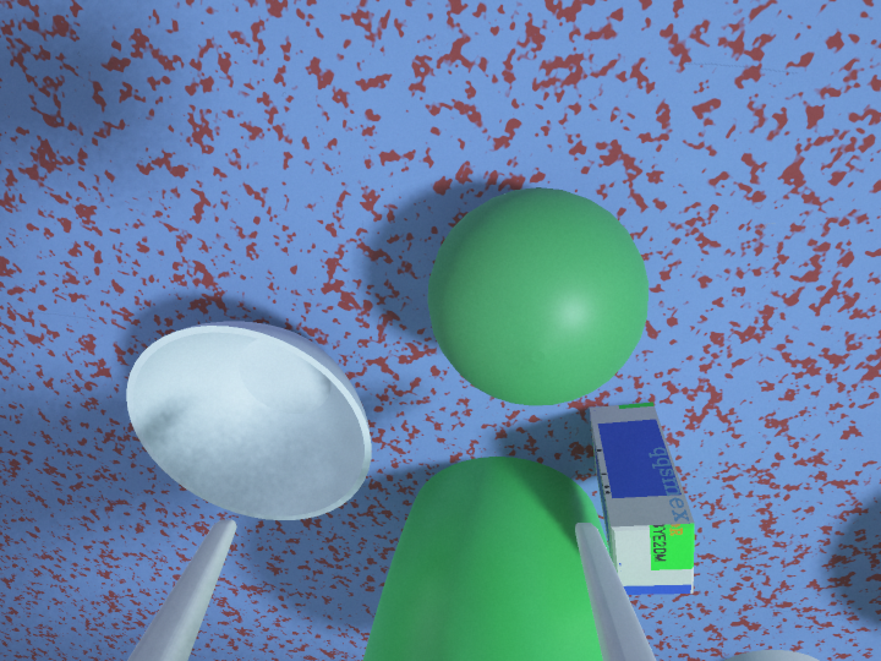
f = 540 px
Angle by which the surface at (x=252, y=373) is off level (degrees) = 0
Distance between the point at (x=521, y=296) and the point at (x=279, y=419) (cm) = 13.0
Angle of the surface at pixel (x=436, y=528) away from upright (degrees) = 5
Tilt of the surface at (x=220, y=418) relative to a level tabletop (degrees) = 53
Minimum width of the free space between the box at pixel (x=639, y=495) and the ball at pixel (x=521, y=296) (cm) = 3.4
